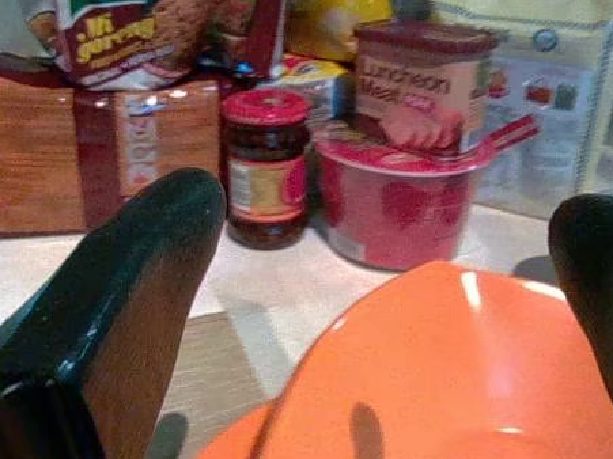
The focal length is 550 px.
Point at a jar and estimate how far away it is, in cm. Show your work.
Location: (265, 136)
Edge pixels: (265, 88), (265, 247)
Span in the image = 247 − 88 = 159 px
Actual span ≈ 11.4 cm
Depth = focal length × actual span / span in the image = 550 × 11.4 / 159 = 39.4 cm
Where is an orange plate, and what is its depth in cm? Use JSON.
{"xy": [487, 421], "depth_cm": 24.9}
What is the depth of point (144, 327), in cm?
7.0
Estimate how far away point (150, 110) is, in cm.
37.7
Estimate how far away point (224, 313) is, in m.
0.331
